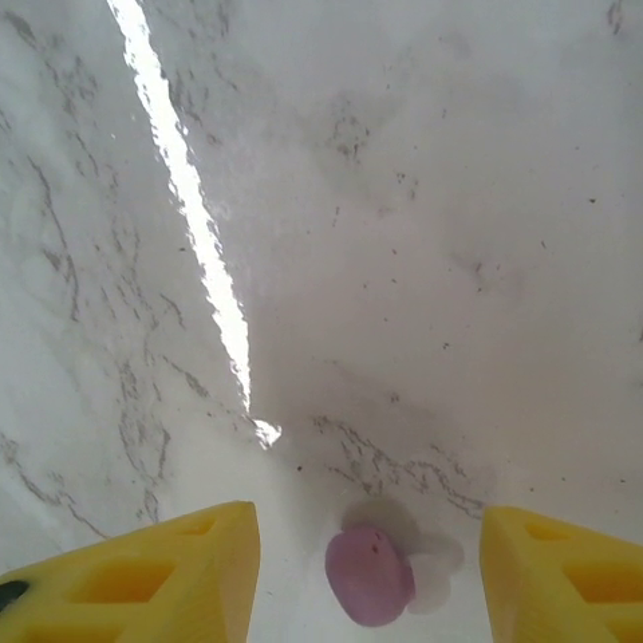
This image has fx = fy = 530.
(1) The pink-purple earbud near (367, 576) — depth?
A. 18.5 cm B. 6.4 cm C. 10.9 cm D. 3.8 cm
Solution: C.
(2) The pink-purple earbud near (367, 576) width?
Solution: 1.6 cm.
